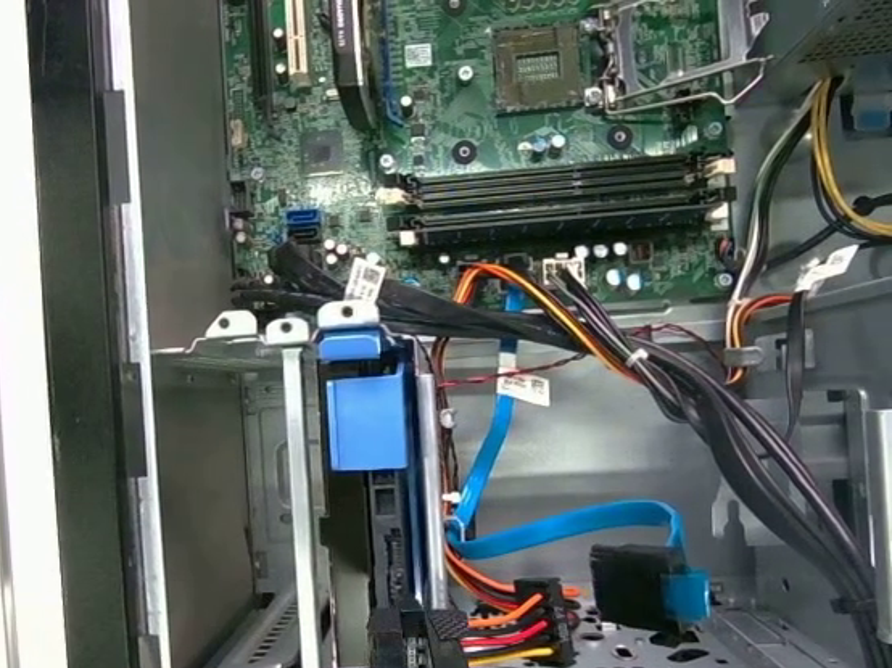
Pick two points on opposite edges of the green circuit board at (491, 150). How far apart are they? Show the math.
Real size ≈ 24.7 cm
Edge pixels: (229, 150), (728, 150)
Size in pixels = 728 − 229 = 499 px
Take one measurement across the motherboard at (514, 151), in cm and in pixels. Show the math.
Real size ≈ 24.6 cm
Edge pixels: (229, 151), (728, 151)
Size in pixels = 728 − 229 = 499 px
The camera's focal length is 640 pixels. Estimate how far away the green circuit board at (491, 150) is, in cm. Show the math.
Distance = focal length × real size ÷ size in pixels = 640 × 24.7 ÷ 499 = 31.7 cm
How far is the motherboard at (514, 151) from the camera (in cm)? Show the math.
Distance = focal length × real size ÷ size in pixels = 640 × 24.6 ÷ 499 = 31.6 cm
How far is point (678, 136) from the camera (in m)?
0.307
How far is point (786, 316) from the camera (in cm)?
25.6
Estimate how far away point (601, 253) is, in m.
0.300
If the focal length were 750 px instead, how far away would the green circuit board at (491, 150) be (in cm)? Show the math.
Distance = focal length × real size ÷ size in pixels = 750 × 24.7 ÷ 499 = 37.1 cm
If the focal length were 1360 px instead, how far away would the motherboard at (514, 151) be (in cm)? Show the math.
Distance = focal length × real size ÷ size in pixels = 1360 × 24.6 ÷ 499 = 67.0 cm
